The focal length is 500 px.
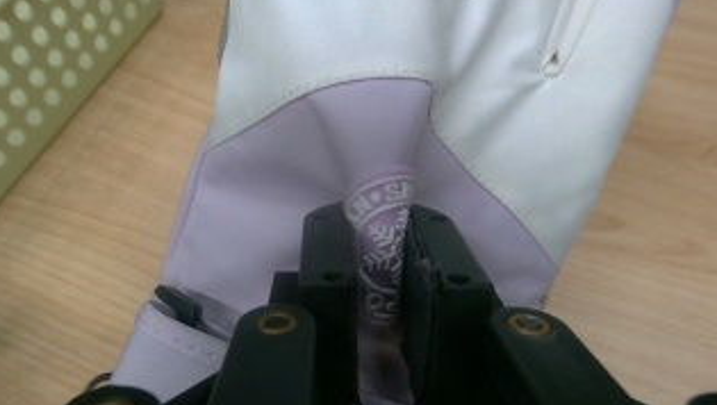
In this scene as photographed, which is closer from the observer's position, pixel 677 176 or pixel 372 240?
pixel 372 240

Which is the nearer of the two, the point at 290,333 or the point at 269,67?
the point at 290,333

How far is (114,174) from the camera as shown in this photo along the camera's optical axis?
0.27 meters

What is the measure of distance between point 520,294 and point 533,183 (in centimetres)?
2.7

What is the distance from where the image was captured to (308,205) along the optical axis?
107 mm

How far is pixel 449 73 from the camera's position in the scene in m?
0.11

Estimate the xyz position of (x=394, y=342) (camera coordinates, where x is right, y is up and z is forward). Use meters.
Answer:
(0.007, -0.027, 0.095)

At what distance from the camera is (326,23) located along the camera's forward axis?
0.10 m

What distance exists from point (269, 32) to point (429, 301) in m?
0.06

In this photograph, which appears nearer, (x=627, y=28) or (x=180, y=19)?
(x=627, y=28)

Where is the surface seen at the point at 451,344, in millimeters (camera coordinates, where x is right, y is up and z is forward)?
(14, -22, 77)

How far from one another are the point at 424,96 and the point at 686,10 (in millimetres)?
323

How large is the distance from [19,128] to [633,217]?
0.32m

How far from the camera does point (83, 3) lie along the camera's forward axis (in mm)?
262

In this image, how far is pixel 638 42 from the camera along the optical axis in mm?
119

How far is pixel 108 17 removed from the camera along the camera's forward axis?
28.3cm

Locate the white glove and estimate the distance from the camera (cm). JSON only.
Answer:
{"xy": [390, 55], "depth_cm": 9.5}

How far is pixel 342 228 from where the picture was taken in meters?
0.09
